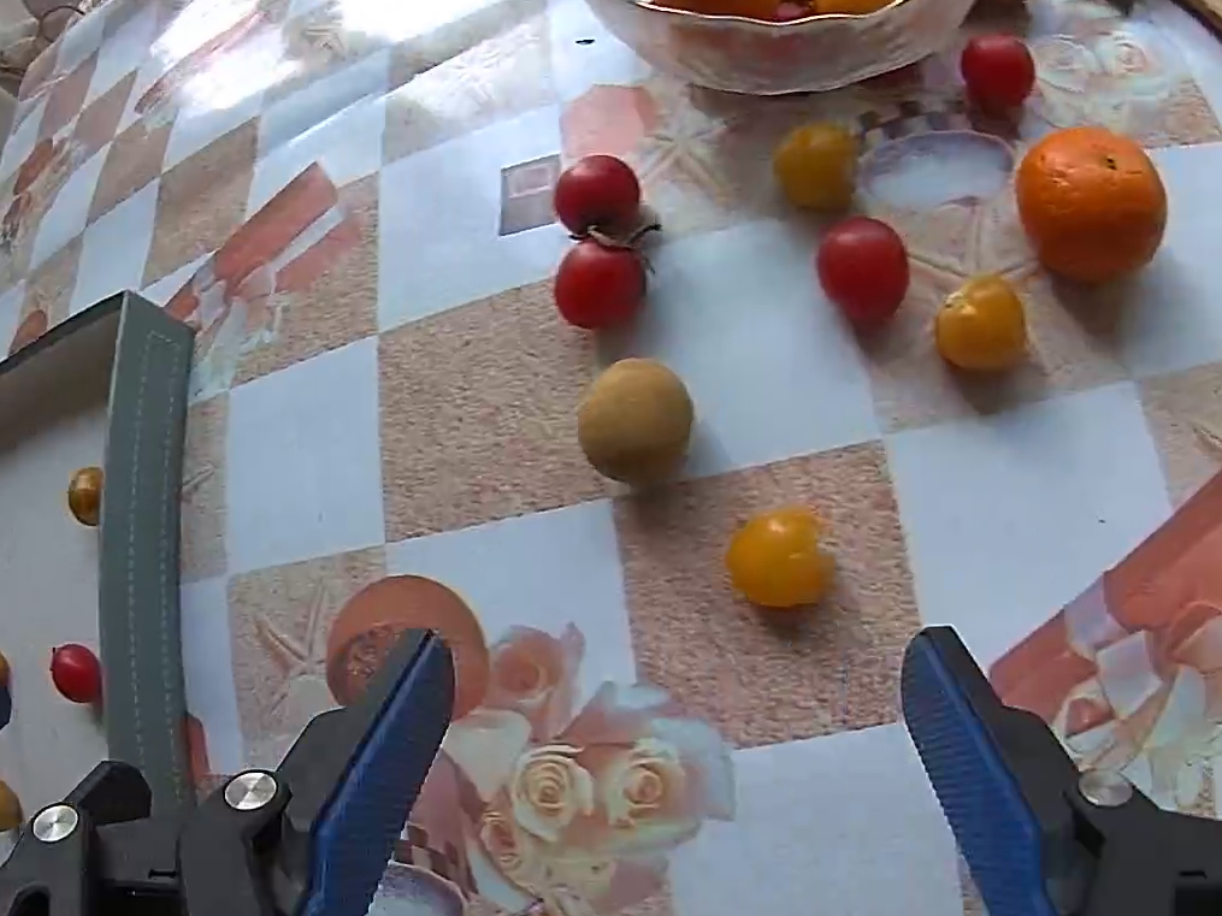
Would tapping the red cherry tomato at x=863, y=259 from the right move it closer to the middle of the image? yes
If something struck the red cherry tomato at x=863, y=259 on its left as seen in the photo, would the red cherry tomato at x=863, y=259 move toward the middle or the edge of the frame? the edge
